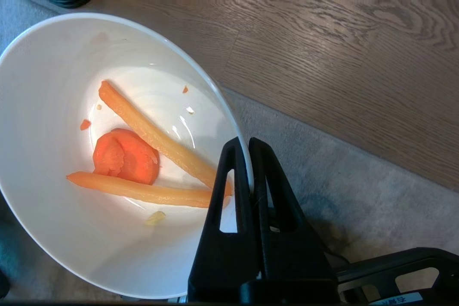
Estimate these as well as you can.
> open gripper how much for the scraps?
I'd say 35 millimetres.
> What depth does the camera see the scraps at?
Its depth is about 146 millimetres.
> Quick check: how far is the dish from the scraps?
My estimate is 42 millimetres.
